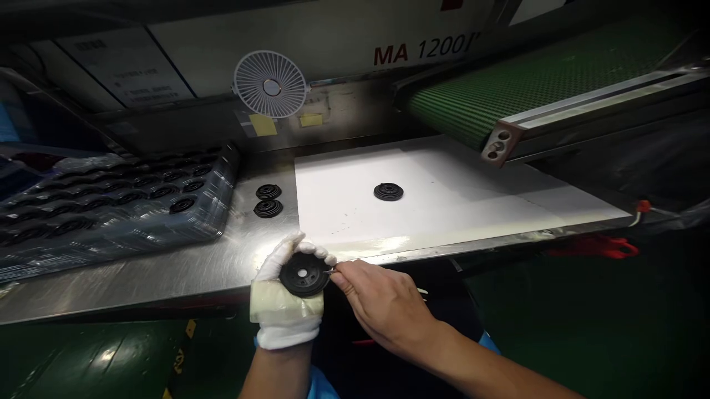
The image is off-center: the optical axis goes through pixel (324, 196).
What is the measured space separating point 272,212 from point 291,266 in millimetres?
189

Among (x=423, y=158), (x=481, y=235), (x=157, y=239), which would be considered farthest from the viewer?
(x=423, y=158)

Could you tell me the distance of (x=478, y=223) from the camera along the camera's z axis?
0.311 metres

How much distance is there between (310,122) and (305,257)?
554 mm

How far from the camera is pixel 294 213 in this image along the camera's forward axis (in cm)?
38.4

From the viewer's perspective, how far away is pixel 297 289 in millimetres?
206

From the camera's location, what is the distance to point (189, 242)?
0.347 metres

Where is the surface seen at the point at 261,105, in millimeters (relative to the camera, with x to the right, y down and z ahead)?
(-144, -274, 395)

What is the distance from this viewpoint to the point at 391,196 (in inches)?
14.84

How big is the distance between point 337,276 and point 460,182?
0.390m

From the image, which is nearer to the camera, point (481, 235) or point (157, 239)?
point (481, 235)

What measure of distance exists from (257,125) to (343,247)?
1.816 feet

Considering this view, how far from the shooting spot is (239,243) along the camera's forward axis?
341 millimetres

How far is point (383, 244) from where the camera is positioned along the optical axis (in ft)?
0.988

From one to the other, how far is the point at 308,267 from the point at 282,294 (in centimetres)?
5.7

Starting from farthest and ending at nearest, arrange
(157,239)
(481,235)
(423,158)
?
(423,158) → (157,239) → (481,235)

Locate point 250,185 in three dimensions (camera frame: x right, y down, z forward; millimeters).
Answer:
(-216, -44, 502)

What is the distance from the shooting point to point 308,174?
49.9 cm

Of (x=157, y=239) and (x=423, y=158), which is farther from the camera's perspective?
(x=423, y=158)

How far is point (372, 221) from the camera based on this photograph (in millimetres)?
340

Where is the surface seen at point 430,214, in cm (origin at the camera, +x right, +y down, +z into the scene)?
(20.4, 4.5, 33.5)

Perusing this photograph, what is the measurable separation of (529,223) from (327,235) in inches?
13.85
